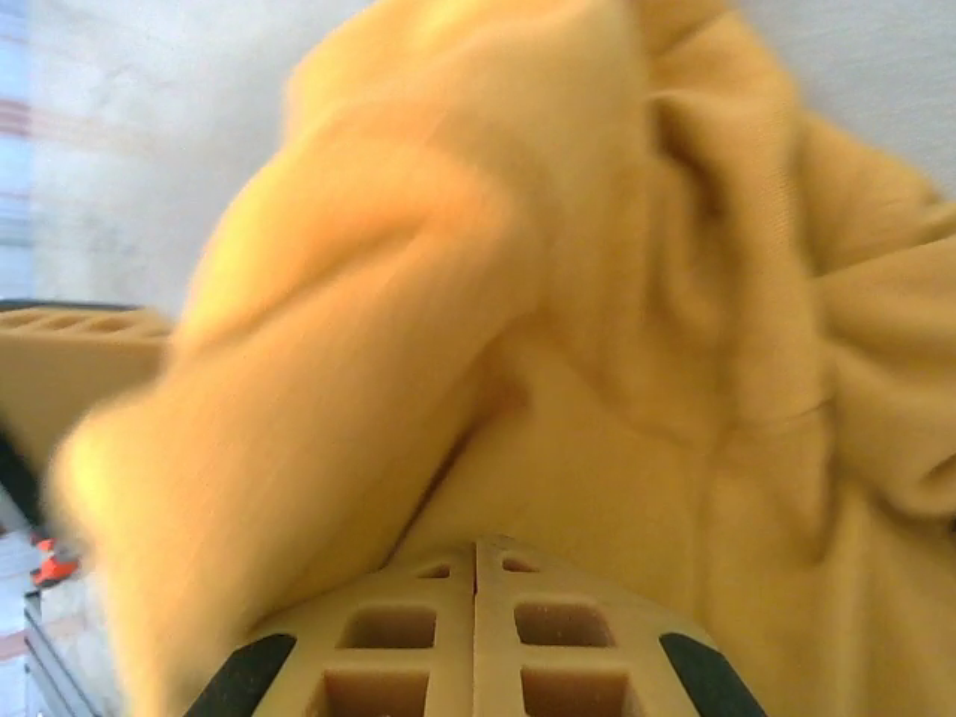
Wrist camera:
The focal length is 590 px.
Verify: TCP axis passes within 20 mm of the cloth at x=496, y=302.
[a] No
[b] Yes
a
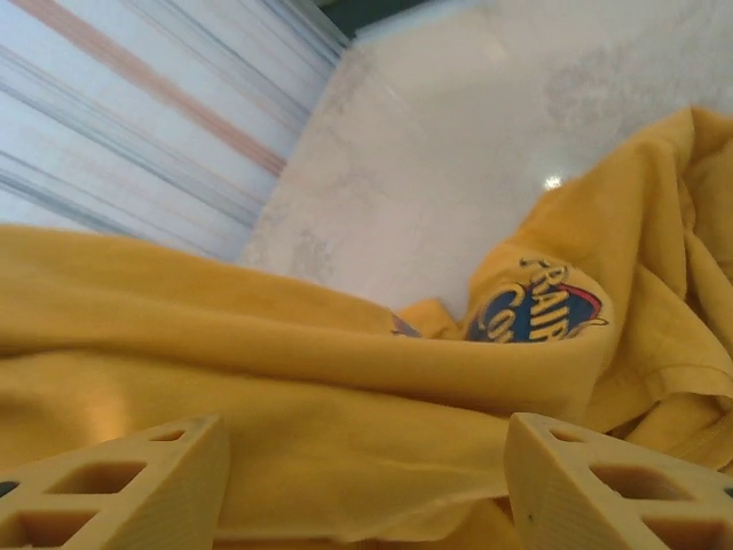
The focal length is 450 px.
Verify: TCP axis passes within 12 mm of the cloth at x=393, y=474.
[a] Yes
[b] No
b
